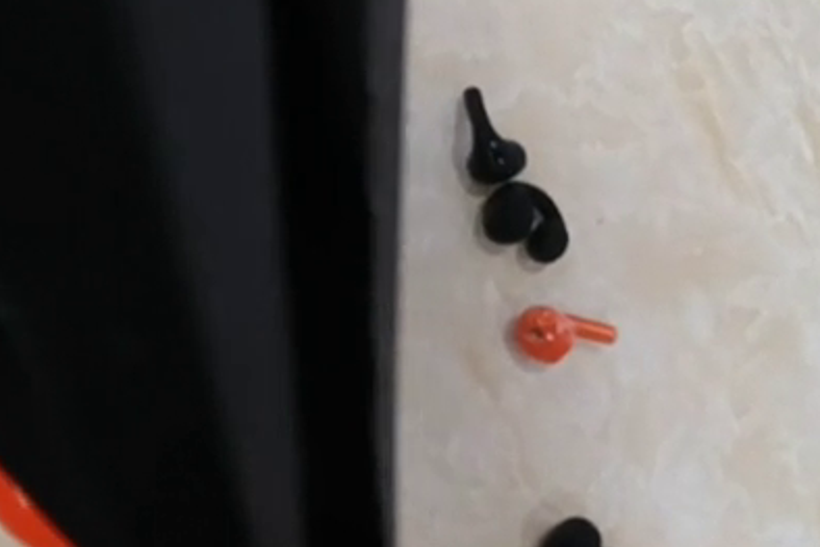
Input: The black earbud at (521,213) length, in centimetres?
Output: 2.7 centimetres
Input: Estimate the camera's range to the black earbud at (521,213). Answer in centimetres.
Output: 30.5 centimetres
